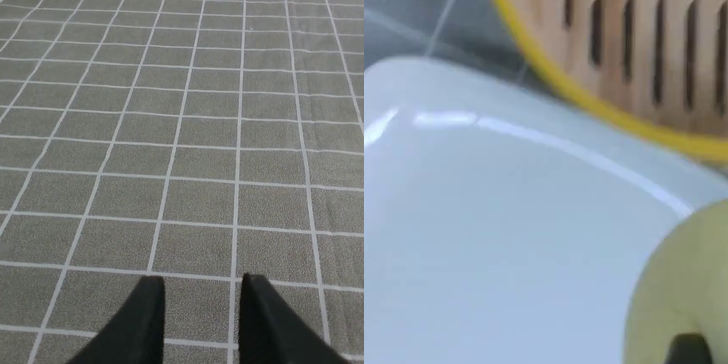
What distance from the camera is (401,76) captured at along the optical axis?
392mm

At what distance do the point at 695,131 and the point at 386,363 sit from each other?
193 mm

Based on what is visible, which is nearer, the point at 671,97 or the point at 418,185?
the point at 671,97

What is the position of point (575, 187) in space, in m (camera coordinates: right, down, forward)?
(0.014, 0.002, 0.367)

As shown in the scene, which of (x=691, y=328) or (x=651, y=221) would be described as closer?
(x=691, y=328)

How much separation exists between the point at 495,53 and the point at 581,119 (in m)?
0.063

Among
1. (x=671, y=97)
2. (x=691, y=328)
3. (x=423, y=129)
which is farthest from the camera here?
(x=423, y=129)

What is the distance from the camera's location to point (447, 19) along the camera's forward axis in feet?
1.319

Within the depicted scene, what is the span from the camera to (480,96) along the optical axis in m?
0.377

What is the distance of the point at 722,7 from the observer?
1.105 feet

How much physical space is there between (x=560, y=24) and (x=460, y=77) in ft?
0.195

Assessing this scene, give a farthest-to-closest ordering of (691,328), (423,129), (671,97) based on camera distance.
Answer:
(423,129) → (671,97) → (691,328)

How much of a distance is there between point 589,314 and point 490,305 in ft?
0.163

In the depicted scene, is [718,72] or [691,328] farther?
[718,72]

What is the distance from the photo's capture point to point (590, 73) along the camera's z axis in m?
0.343

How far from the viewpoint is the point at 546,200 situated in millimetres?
374

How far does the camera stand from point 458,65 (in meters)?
0.394

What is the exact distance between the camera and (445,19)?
40.2 cm

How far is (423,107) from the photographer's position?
391 mm

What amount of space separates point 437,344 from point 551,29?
164 millimetres

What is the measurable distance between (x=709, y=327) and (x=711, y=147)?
192 millimetres

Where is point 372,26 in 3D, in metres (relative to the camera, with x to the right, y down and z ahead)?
(-0.085, -0.078, 0.414)

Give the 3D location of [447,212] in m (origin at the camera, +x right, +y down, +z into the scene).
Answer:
(-0.047, 0.015, 0.393)
